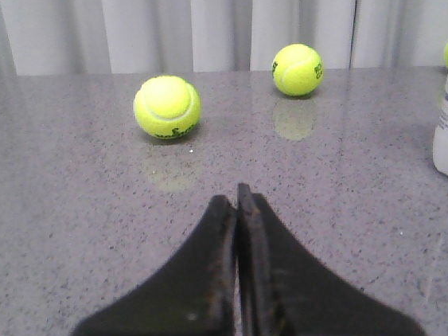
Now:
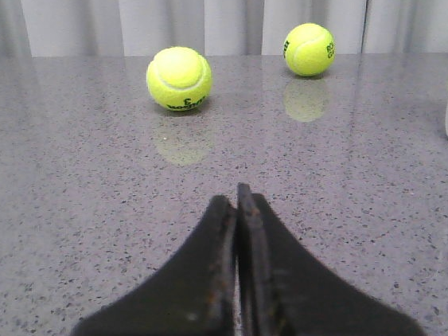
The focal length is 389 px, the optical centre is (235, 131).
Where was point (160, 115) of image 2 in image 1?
[148, 144]
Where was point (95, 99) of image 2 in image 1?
[82, 125]
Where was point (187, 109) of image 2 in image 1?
[175, 137]
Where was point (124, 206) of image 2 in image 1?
[112, 254]
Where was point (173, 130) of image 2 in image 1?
[162, 162]
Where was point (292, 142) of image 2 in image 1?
[281, 173]
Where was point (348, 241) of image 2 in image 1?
hidden
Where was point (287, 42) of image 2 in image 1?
[275, 63]
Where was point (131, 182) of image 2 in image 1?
[119, 224]
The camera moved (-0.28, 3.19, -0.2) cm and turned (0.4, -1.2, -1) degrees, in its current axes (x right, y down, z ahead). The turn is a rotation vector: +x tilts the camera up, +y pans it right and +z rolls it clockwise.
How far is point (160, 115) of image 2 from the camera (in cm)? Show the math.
In image 1: (148, 144)
Lens distortion: small
Without the rotation = (148, 144) rotated by (-0.4, 1.2, 1) degrees = (156, 145)
Parallax in y = 145 - 115 = 30 px
Pixels from centre = 145 - 131 = 14 px
Depth = (focal length * move down - pixels from centre * move ahead) / parallax = (389 * 3.19 - 14 * (-0.2)) / 30 = (1240.91 - (-2.8)) / 30 = 1243.71 / 30 = 41.5 cm
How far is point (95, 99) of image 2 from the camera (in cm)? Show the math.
In image 1: (82, 125)
Lens distortion: small
Without the rotation = (82, 125) rotated by (-0.4, 1.2, 1) degrees = (91, 125)
Parallax in y = 125 - 99 = 26 px
Pixels from centre = 125 - 131 = -6 px
Depth = (focal length * move down - pixels from centre * move ahead) / parallax = (389 * 3.19 - (-6) * (-0.2)) / 26 = (1240.91 - 1.2) / 26 = 1239.71 / 26 = 47.7 cm
